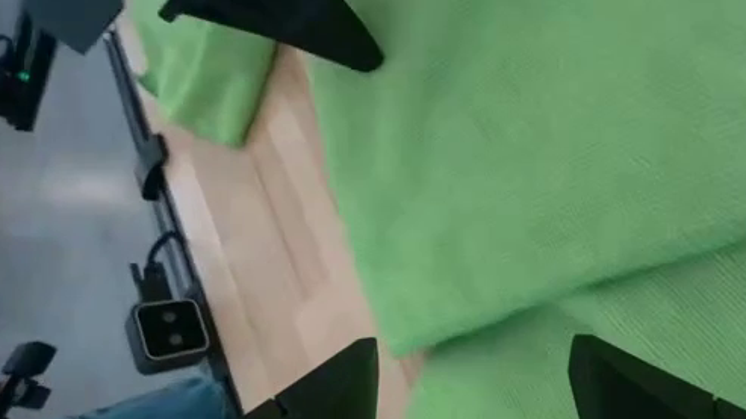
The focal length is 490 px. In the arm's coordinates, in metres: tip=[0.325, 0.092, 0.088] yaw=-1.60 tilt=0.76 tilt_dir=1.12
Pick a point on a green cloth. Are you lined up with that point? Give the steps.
Green cloth: at (209, 59)
Where the gripper would land if it went straight down: (607, 314)
Error right in the picture ≈ -0.241 m
Error up in the picture ≈ 0.134 m
Picture right, in the arm's axes = (cos(yaw), sin(yaw)) = (cos(-1.60), sin(-1.60)) = (-0.029, -1.000)
Picture up, in the arm's axes = (-sin(yaw), cos(yaw)) = (1.000, -0.029)
Move = error right * picture right + error up * picture up = -0.241 * (-0.029, -1.000) + 0.134 * (1.000, -0.029) = (0.141, 0.237) m
New position = tip + move = (0.325, 0.092) + (0.141, 0.237) = (0.466, 0.329) m
Distance to move = sqrt(0.141^2 + 0.237^2) = 0.276 m
Lined up (within 0.02 m)? 0.276 >= 0.02, so no
